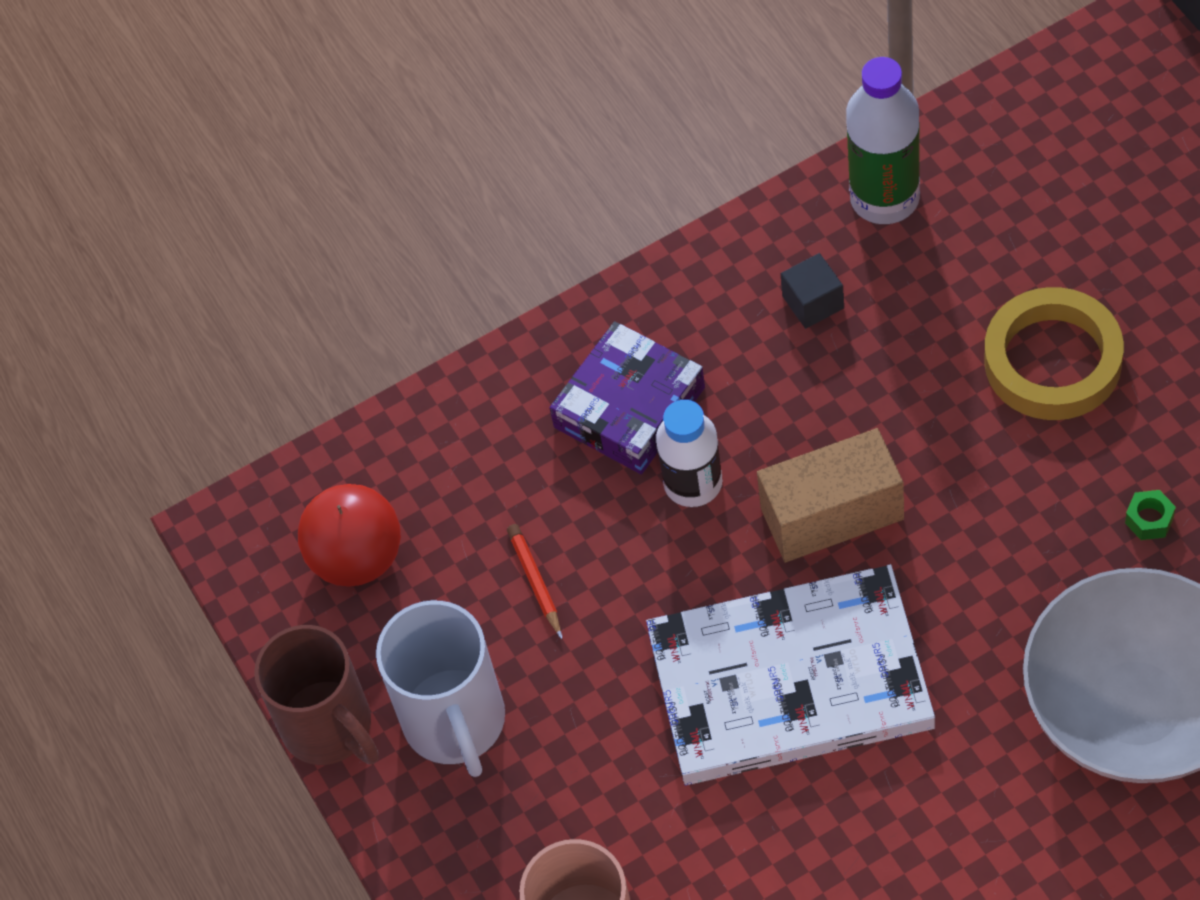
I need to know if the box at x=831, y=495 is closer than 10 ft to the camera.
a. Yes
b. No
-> a.
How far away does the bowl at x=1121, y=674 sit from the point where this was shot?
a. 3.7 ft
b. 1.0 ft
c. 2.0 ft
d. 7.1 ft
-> d.
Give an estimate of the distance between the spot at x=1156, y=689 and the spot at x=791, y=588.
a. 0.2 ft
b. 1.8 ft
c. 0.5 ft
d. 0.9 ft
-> d.
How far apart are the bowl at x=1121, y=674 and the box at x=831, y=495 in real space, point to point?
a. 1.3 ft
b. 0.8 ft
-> b.
